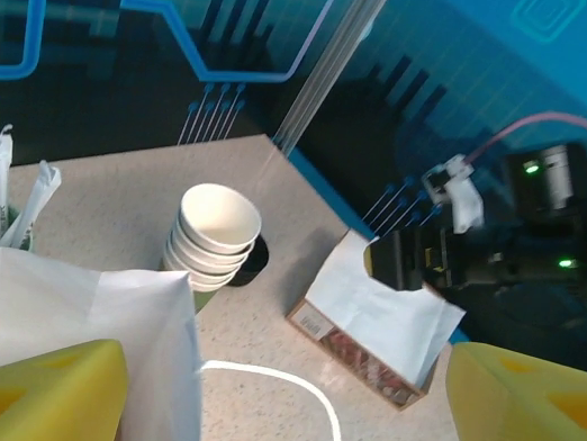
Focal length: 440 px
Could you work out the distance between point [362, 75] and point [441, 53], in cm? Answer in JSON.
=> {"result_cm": 15.8}
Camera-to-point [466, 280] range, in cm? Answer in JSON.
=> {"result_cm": 43.7}
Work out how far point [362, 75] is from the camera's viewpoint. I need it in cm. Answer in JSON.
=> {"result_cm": 84.6}
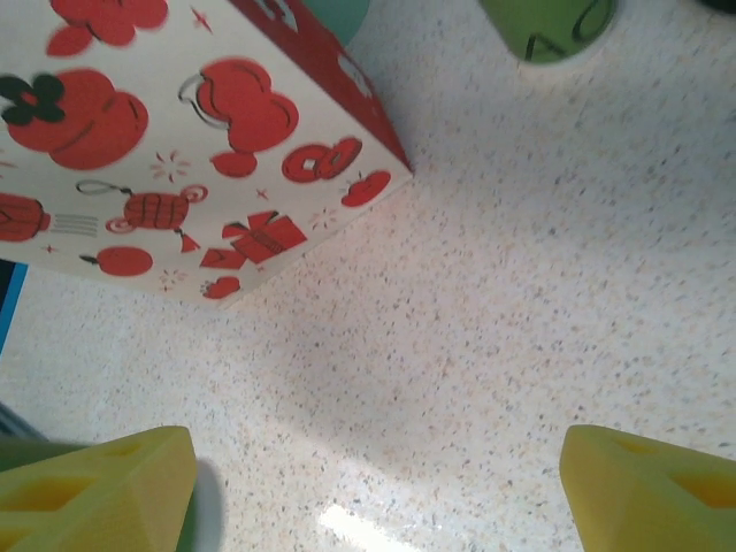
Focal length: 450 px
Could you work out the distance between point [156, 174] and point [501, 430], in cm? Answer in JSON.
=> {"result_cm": 23.8}
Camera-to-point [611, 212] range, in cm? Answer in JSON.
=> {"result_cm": 24.9}
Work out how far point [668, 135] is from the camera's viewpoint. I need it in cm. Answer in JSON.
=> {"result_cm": 24.1}
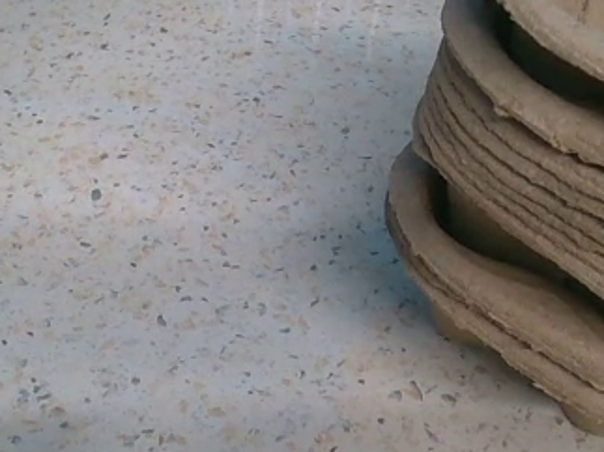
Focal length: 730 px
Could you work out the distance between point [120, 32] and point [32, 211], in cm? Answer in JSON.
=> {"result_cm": 11.1}
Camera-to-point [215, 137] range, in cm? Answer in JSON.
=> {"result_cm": 26.7}
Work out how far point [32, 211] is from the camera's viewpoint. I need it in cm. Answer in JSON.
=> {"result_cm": 23.2}
